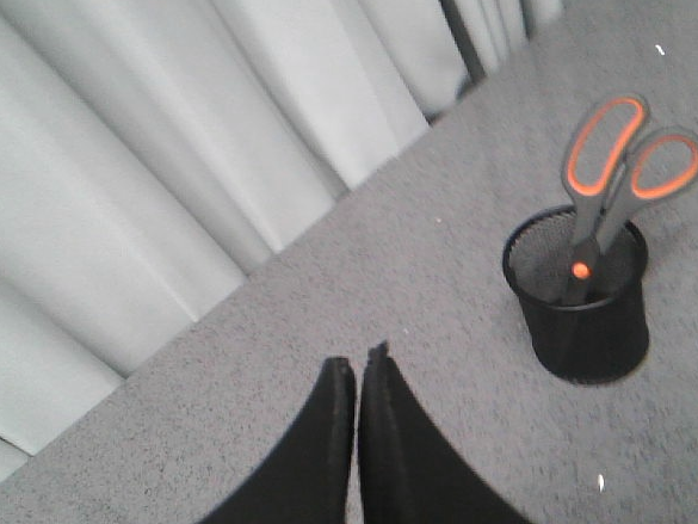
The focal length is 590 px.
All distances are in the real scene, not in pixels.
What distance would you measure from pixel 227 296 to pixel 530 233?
341 mm

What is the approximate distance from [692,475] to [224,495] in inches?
13.01

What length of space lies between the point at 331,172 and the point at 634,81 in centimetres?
33.9

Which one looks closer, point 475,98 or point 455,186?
point 455,186

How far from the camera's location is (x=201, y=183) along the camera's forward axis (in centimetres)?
58.3

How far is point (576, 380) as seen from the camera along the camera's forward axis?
1.388ft

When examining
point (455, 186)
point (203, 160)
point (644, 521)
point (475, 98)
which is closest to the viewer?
point (644, 521)

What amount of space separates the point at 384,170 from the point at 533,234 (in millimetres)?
283

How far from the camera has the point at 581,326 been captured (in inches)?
14.53

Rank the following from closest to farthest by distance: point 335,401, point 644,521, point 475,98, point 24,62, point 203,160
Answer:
point 335,401, point 644,521, point 24,62, point 203,160, point 475,98

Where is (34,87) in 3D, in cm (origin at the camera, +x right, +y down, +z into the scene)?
(-23.4, -13.0, 43.9)

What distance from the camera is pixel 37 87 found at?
442mm

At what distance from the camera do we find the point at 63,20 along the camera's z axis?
0.457m

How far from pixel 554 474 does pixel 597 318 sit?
11.0cm

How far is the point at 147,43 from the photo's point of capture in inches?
18.43

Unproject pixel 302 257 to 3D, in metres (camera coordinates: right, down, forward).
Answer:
(-0.050, -0.005, 0.629)

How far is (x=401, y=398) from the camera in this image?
0.309 feet

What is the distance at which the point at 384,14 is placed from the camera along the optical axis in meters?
0.640

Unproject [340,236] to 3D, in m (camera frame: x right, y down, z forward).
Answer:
(-0.009, -0.027, 0.629)

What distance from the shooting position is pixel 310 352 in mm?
540

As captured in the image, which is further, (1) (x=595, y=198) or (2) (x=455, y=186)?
(2) (x=455, y=186)

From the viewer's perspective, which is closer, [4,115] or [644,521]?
[644,521]

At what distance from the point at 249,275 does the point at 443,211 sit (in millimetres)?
219
